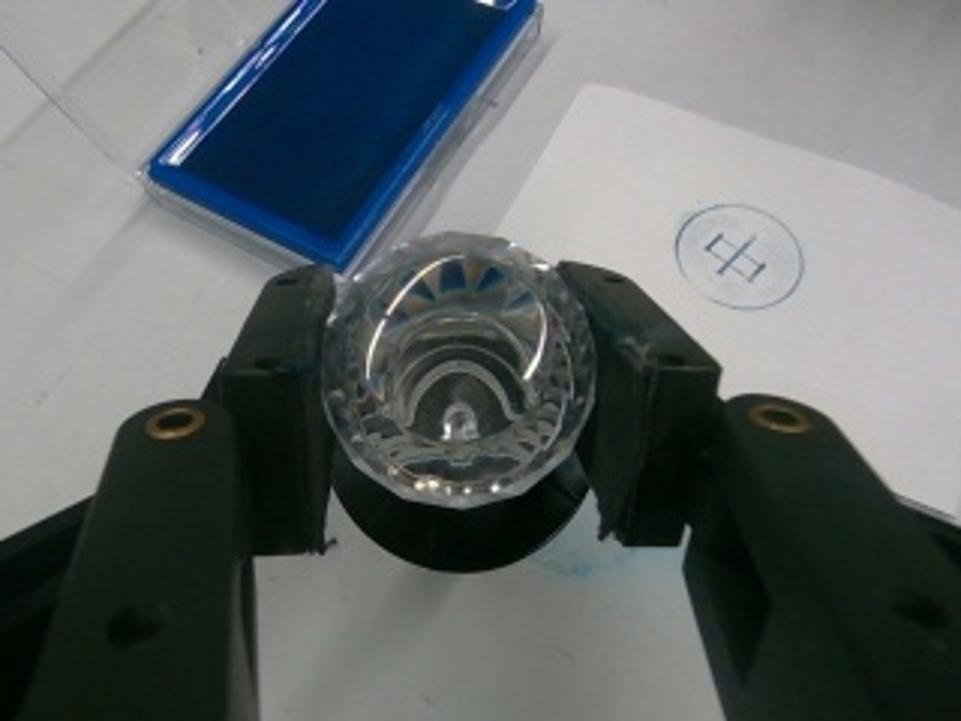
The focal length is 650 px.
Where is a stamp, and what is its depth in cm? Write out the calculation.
Location: (740, 259)
Endpoints: (677, 256), (803, 256)
Size in the image = 803 - 677 = 126 px
True size: about 4.0 cm
Distance from the camera = focal length * true size / size in the image = 650 * 4.0 / 126 = 20.6 cm
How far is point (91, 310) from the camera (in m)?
0.220
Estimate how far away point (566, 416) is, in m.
0.094
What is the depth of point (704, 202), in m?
0.218
